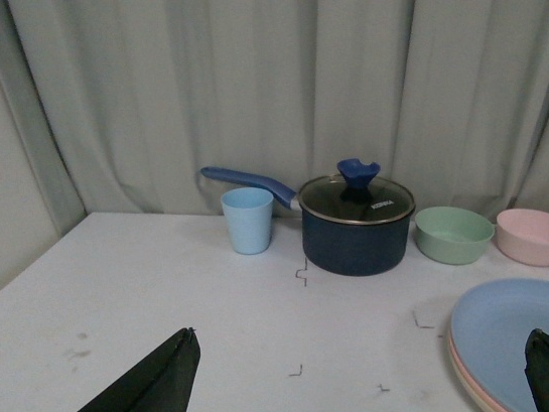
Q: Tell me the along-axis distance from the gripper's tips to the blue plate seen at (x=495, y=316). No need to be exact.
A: 29 cm
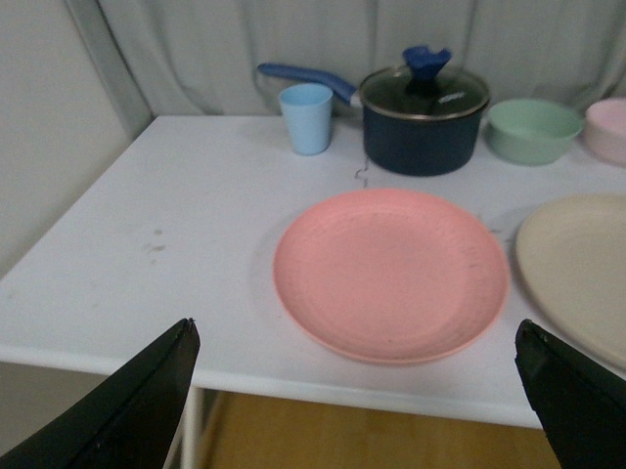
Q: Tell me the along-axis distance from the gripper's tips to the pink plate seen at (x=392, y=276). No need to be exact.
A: 26 cm
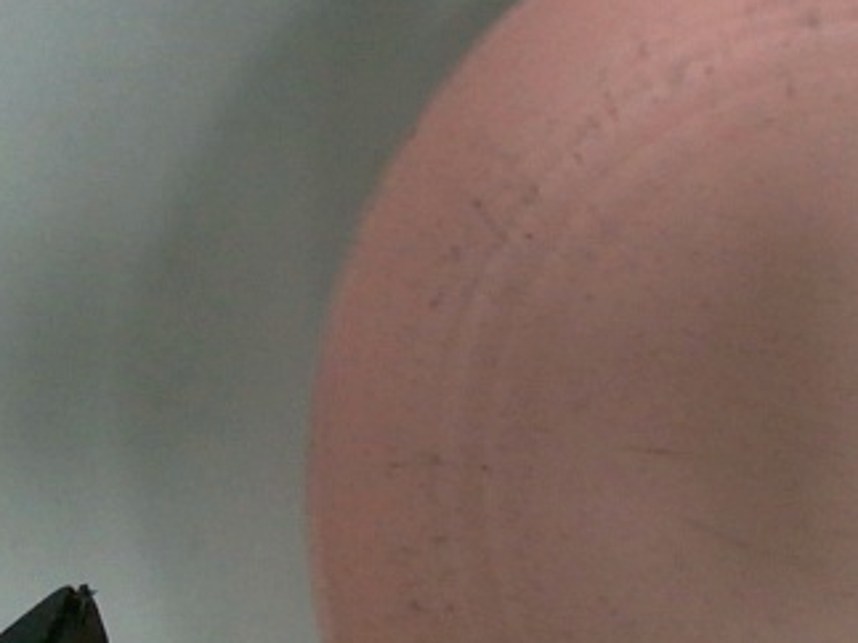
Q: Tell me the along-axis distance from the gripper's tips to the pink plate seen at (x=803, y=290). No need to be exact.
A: 11 cm
